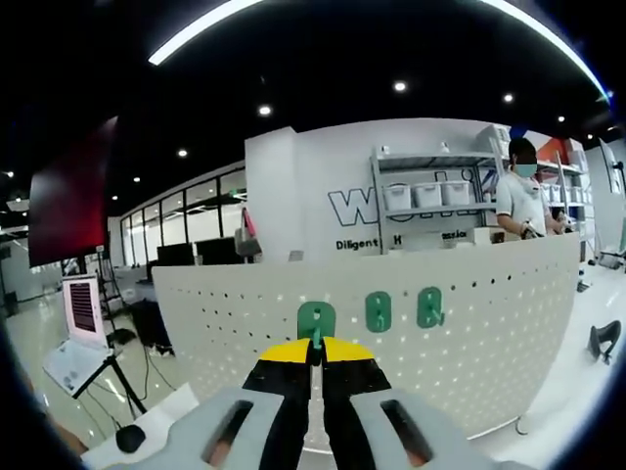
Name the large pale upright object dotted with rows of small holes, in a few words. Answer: a white pegboard
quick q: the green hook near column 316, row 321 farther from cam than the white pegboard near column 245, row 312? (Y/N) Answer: N
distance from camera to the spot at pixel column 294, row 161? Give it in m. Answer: Looks like 2.54 m.
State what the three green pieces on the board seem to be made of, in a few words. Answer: green plastic
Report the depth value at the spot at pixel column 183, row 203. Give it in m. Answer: The depth is 3.89 m.
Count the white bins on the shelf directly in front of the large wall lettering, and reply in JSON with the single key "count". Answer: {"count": 3}
